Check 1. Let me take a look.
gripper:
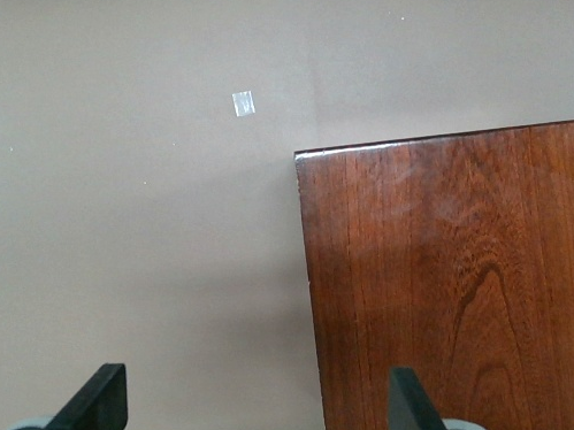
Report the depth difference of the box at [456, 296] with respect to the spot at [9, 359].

-23.2 centimeters

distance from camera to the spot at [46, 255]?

59.9 centimeters

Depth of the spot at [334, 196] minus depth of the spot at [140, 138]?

-20.6 centimeters

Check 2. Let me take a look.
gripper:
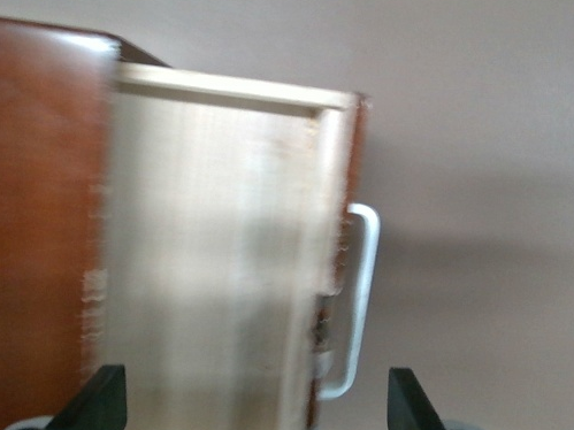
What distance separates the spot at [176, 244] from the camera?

36.6 centimeters

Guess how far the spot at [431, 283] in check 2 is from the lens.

51.7 centimeters

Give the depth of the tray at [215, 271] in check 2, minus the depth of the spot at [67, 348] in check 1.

-23.5 centimeters

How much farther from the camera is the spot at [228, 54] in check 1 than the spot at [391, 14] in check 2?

11.3 centimeters

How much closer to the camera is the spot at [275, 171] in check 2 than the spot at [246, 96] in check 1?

21.0 centimeters

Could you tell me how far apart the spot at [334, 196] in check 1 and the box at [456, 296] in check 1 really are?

13.6 centimeters

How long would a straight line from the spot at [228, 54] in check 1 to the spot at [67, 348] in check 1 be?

45.4 centimeters

